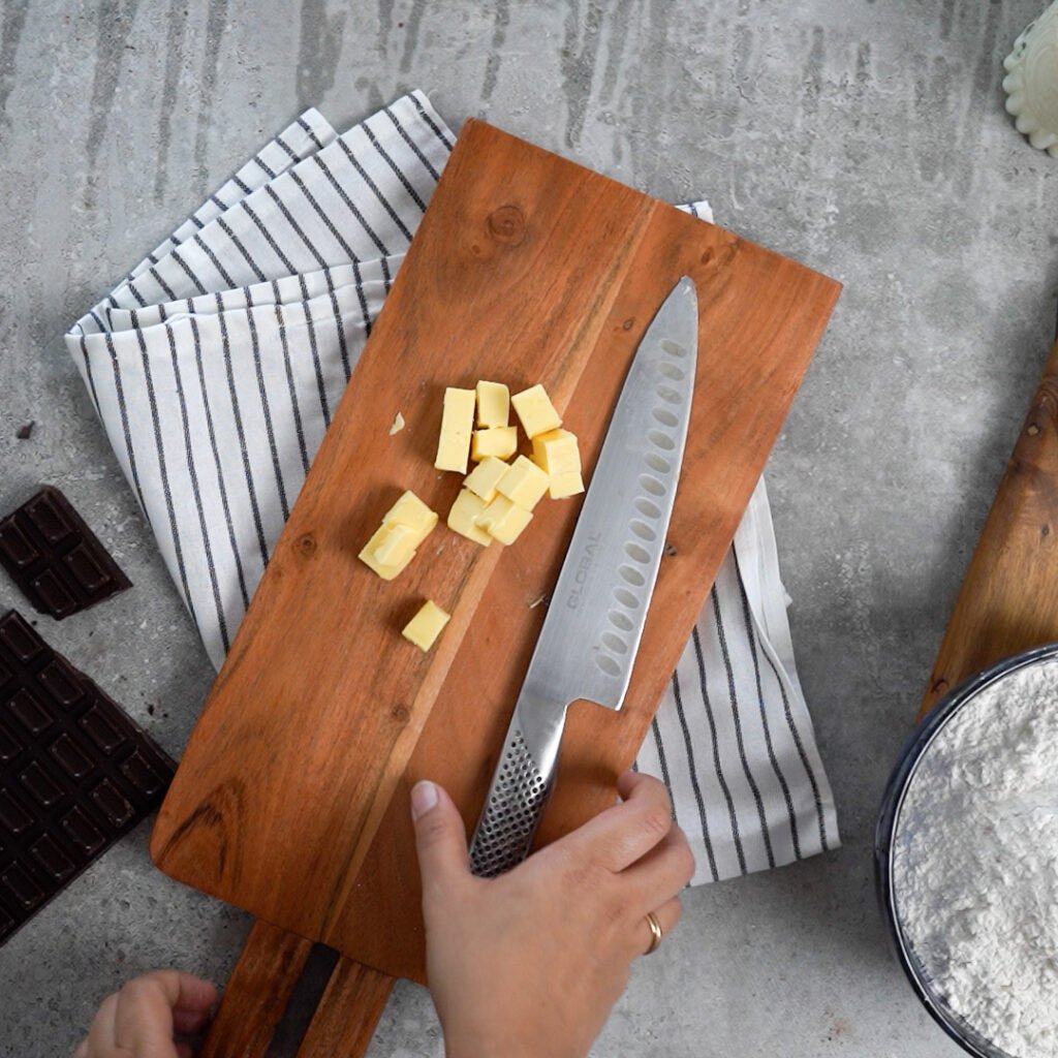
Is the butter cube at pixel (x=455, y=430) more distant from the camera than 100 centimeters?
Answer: no
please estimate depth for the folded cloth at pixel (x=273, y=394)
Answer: That's 80.5 centimeters.
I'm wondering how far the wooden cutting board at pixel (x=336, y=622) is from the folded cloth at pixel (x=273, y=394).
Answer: Looks like 12.4 centimeters.
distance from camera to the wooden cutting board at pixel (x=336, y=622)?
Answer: Its depth is about 75.9 centimeters.
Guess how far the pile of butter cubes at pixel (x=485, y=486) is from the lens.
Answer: Around 74.1 centimeters.
